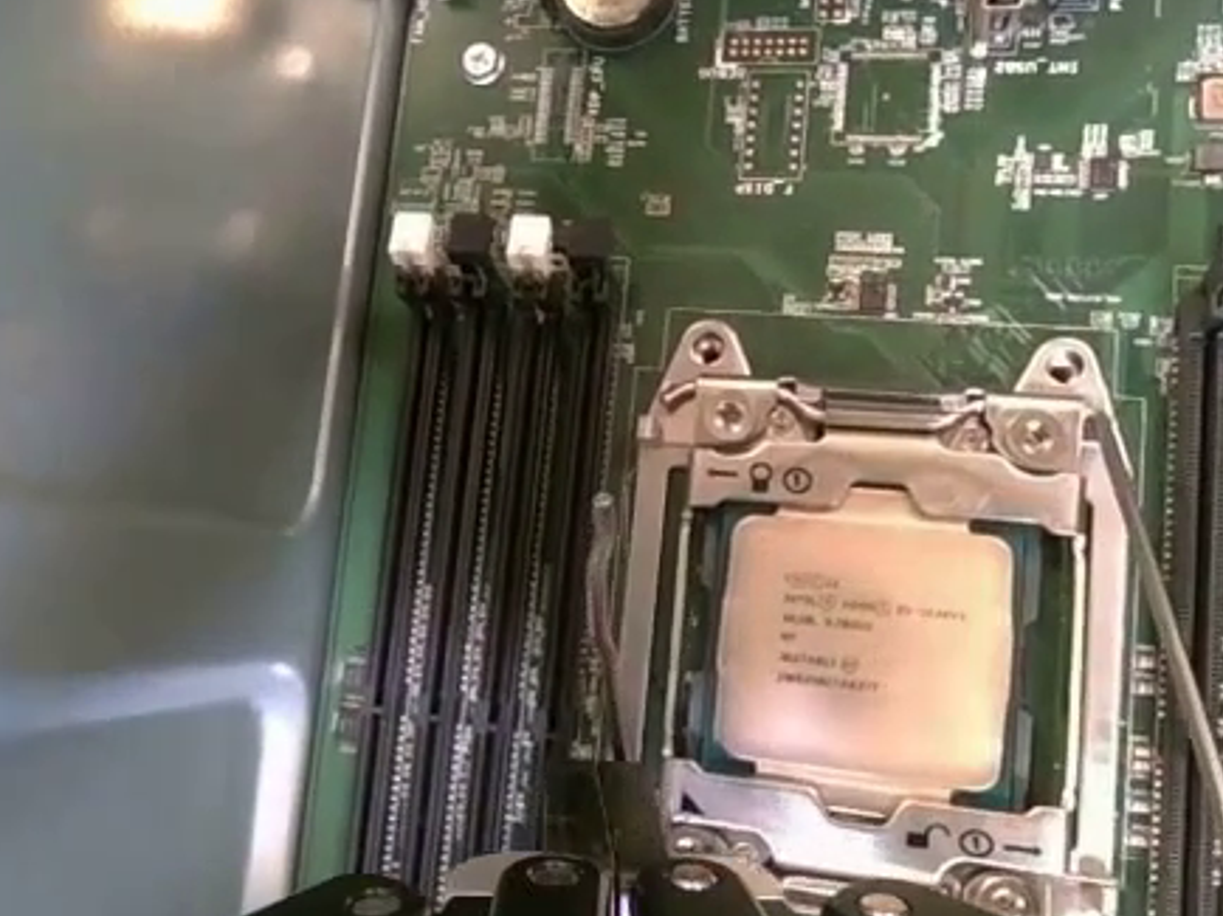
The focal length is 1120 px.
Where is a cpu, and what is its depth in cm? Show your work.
Pixel: (866, 649)
Opposite edges: (717, 632), (1013, 669)
Size in the image = √((1013 − 717)² + (669 − 632)²) = 298 px
Physical size ≈ 4.4 cm
Depth = focal length × physical size ÷ size in the image = 1120 × 4.4 ÷ 298 = 16.5 cm
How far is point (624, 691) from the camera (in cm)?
18.1
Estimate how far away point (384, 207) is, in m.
0.208
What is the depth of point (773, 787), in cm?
16.9
